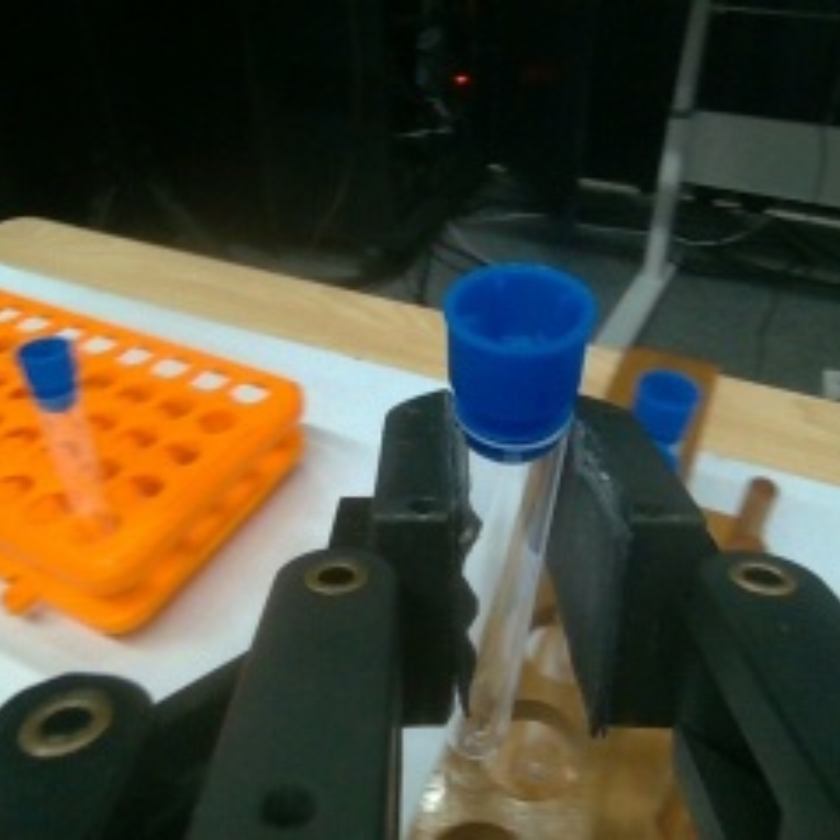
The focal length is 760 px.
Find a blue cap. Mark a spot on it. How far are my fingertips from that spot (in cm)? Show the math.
Where the fingertips would meet: at (489, 463), depth ≈ 11.2 cm
Blue cap: at (519, 306), depth ≈ 7.2 cm
Ahead = object depth − fingertip depth = 7.2 − 11.2 = -4.0 cm
Right of the fingertips ≈ 0.0 cm
Down from the fingertips ≈ -1.7 cm
Straight-line distance = √(ahead² + right² + down²) = √((-4.0)² + 0.0² + (-1.7)²) = 4.3 cm
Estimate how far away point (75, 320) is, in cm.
38.1
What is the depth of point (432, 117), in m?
1.873
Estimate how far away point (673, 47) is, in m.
1.847
